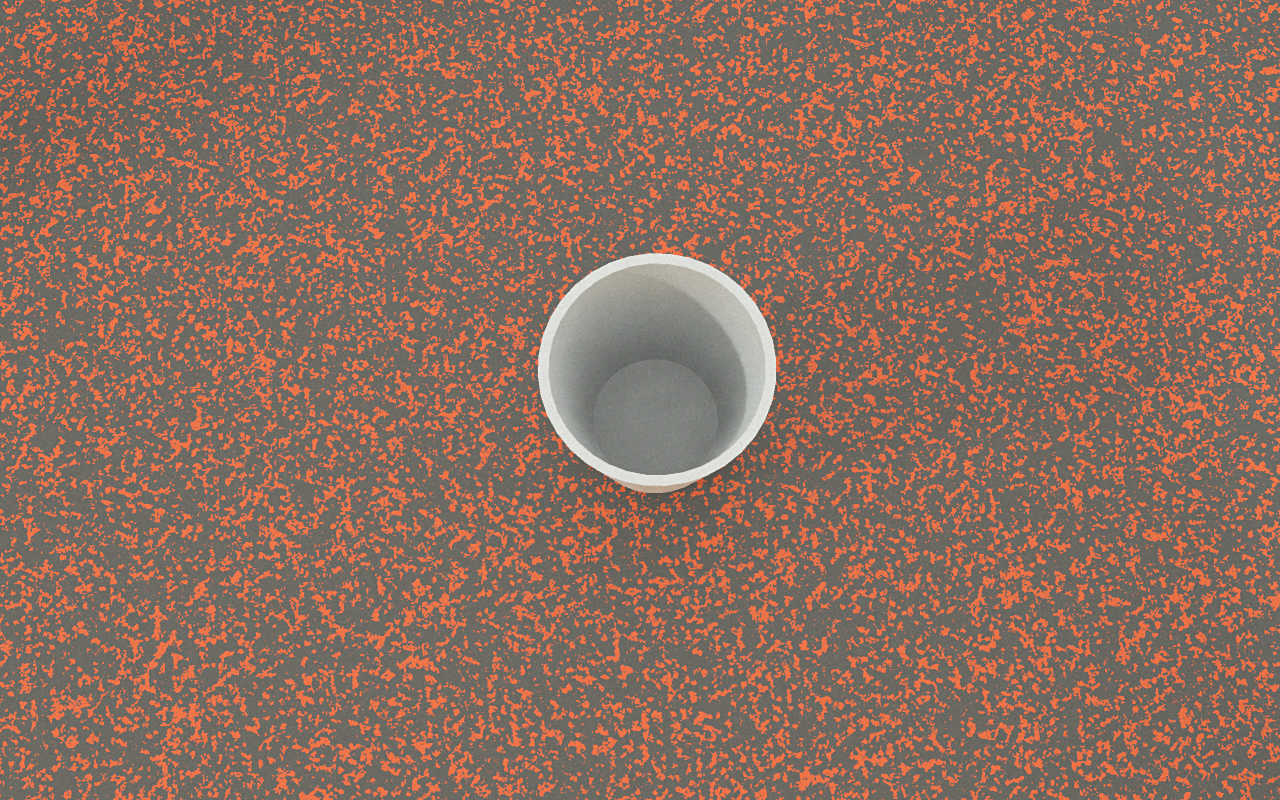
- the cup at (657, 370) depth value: 0.537 meters
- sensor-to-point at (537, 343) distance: 0.543 meters
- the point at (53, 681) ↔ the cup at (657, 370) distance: 0.218 meters
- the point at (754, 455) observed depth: 0.535 meters
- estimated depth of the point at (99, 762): 0.516 meters
